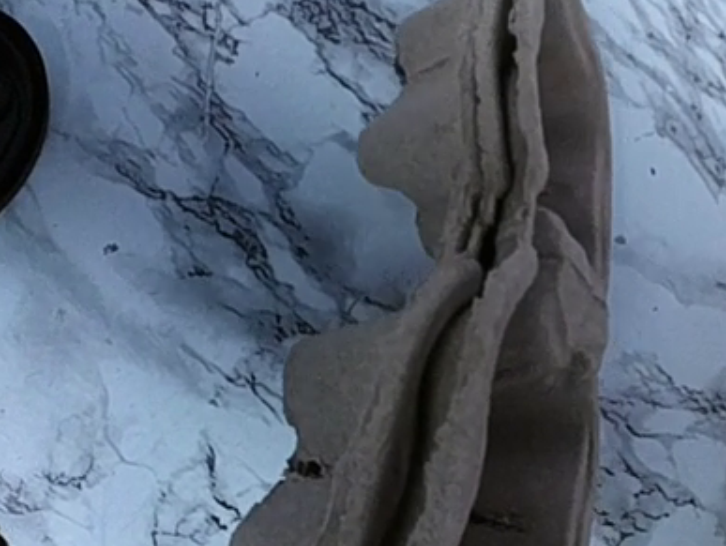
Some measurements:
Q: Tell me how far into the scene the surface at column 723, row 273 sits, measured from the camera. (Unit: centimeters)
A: around 27.1 cm
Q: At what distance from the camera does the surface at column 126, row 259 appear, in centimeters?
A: around 21.2 cm
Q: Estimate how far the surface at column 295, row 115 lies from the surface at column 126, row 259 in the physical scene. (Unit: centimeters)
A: around 8.0 cm
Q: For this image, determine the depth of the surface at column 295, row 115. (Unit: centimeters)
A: around 23.4 cm
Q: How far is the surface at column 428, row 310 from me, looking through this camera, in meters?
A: around 0.113 m
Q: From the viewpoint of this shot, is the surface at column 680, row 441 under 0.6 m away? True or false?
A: true
